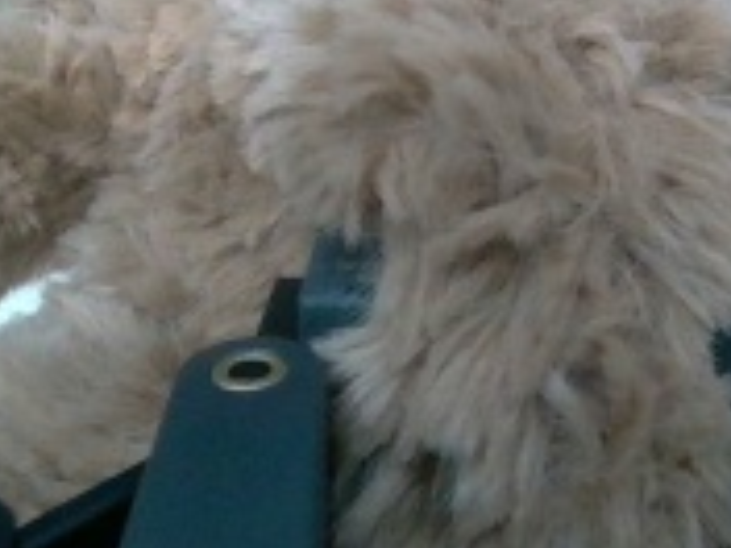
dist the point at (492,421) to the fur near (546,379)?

Approximately 0.5 cm.

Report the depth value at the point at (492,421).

Approximately 7.0 cm.

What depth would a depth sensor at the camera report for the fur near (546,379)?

Approximately 7.1 cm.

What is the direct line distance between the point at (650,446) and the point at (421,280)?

Approximately 2.2 cm.

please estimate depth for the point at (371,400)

Approximately 7.3 cm.

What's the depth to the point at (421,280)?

Approximately 7.5 cm.

